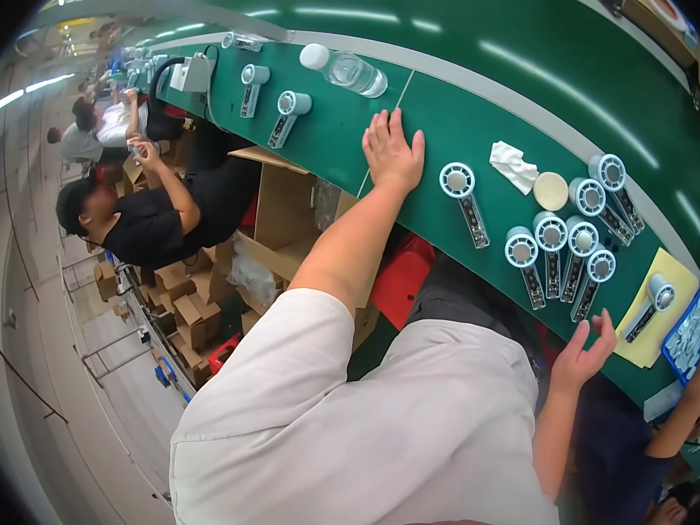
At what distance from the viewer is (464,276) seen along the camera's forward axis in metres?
0.643

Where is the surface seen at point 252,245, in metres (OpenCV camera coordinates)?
(-0.362, -0.065, 0.948)

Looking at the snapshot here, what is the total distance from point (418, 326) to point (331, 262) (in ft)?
0.946

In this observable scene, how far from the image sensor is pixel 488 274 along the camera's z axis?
1.531ft

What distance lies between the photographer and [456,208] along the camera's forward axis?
1.494 feet

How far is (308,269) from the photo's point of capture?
0.319m

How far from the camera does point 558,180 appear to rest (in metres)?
0.324

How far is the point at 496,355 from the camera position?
0.389 m

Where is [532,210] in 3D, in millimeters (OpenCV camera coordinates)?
(318, -94, 385)

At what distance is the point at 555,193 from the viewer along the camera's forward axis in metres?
0.335

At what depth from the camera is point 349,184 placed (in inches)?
22.66

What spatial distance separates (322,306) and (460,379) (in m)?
0.167

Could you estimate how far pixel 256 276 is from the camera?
1.594 metres

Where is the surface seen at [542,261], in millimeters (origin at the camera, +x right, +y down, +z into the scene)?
(323, -3, 369)

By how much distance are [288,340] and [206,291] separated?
76.75 inches
